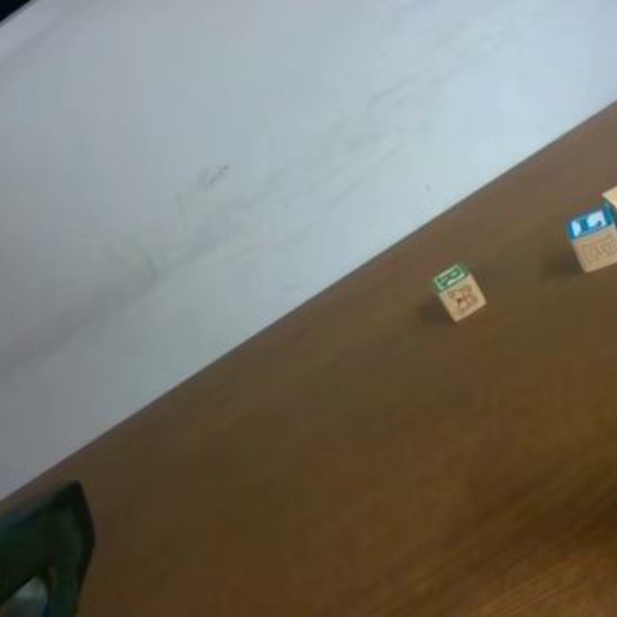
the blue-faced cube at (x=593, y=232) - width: 2.9 centimetres
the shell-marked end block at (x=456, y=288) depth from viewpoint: 43.7 centimetres
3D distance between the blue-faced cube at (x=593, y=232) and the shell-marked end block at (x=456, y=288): 10.8 centimetres
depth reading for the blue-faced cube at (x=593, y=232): 38.9 centimetres
